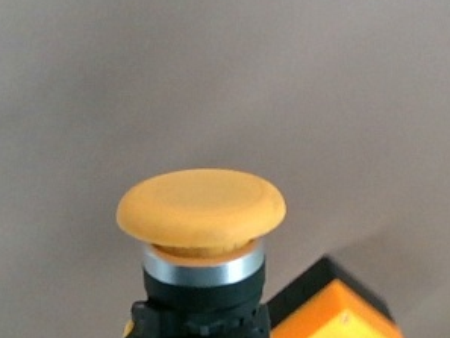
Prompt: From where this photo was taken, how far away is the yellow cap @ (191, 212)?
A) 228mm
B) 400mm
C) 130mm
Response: C) 130mm

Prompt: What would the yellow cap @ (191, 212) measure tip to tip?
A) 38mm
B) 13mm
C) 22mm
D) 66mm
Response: A) 38mm

